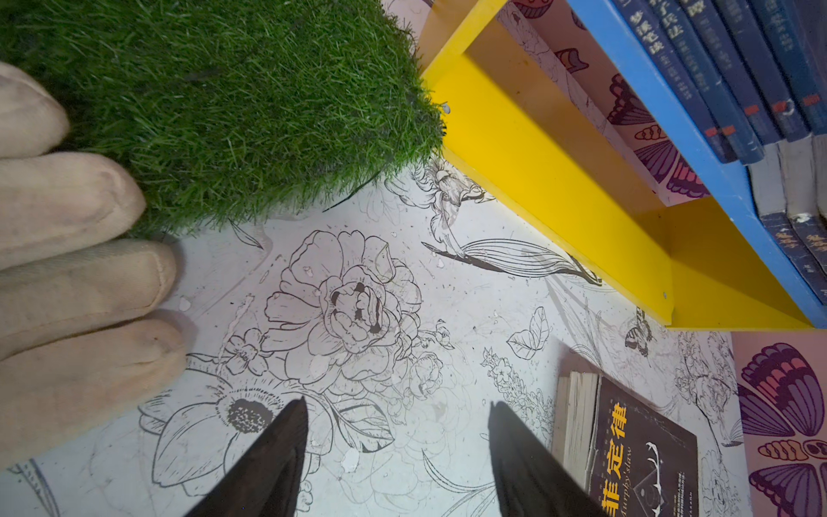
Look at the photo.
If the book at pixel (630,455) were shoved sideways into the beige glove at pixel (73,288), which side of the book at pixel (630,455) would take the hit, right or left, as the camera sees it?
a: left
b: right
-> a
To guard the book at pixel (630,455) against a sideways collision with the beige glove at pixel (73,288), on which side of the book at pixel (630,455) should a bumper go, left or right?
a: right
b: left
-> b
